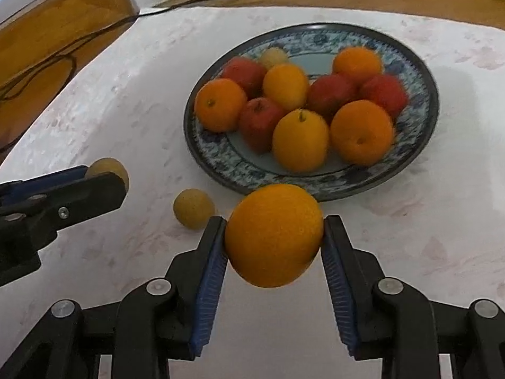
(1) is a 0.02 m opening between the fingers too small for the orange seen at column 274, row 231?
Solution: Yes.
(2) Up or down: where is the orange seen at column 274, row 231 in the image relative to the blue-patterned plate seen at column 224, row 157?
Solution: down
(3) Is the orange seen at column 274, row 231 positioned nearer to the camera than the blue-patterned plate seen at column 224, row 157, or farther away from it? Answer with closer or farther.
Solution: closer
